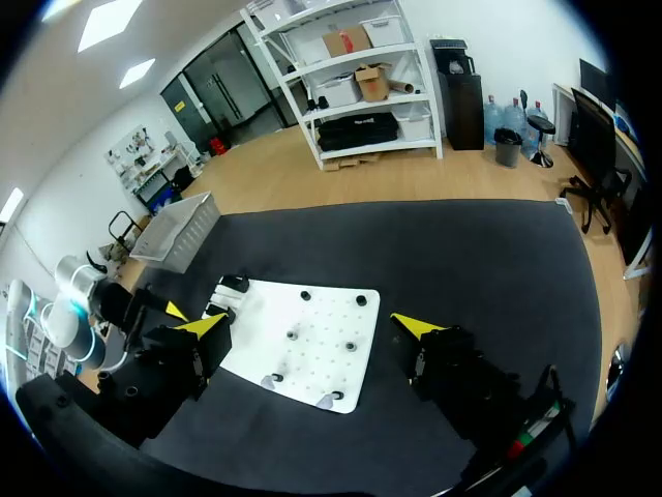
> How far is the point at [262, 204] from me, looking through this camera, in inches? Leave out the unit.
82.6
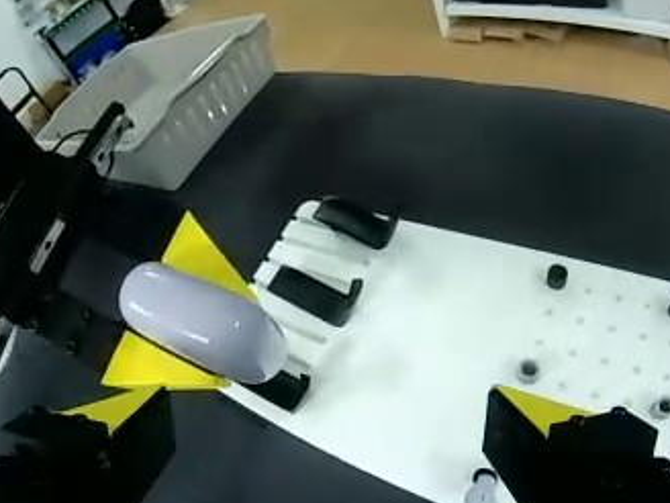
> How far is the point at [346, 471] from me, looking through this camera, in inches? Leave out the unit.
8.6
